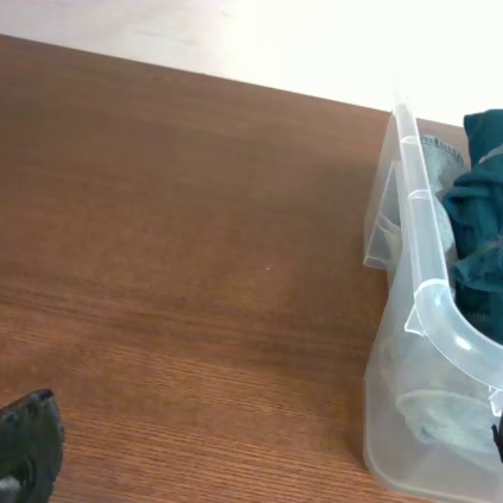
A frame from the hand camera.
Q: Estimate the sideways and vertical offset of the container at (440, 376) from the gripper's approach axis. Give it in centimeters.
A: Move the gripper 5.3 centimeters right and 3.3 centimeters down.
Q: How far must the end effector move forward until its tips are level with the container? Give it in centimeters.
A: 4.9 centimeters or so.
